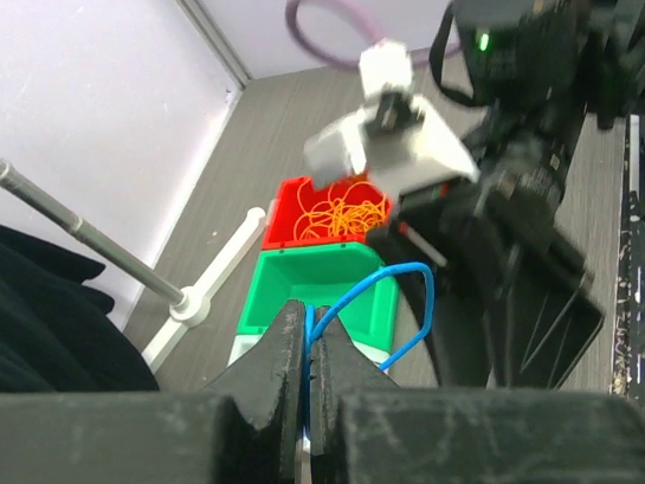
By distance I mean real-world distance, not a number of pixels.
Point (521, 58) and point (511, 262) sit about 0.096 m from each other.
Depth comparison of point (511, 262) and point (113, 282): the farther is point (113, 282).
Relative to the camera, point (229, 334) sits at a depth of 0.729 m.
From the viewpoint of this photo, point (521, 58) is 0.243 m away.
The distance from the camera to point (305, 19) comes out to 0.946 m.
